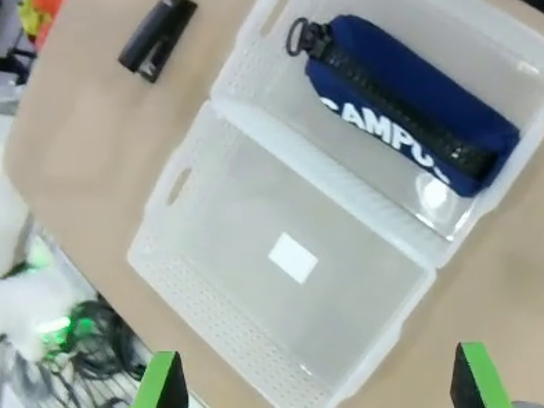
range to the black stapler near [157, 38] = 59.7 cm
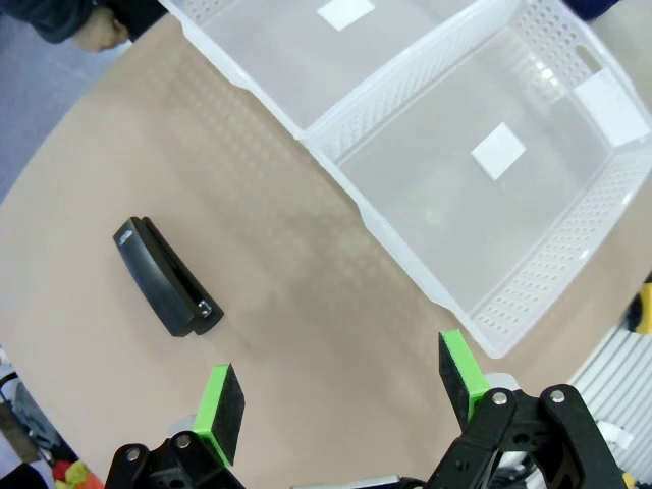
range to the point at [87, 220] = 32.3 cm
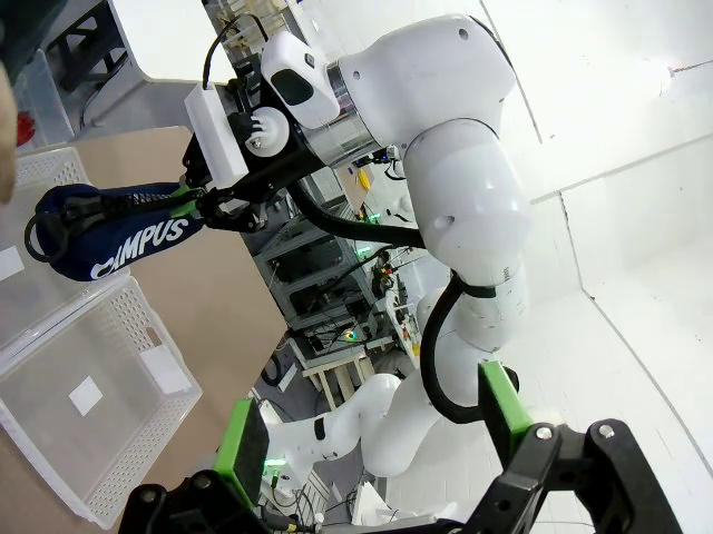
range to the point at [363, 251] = 251.5 cm
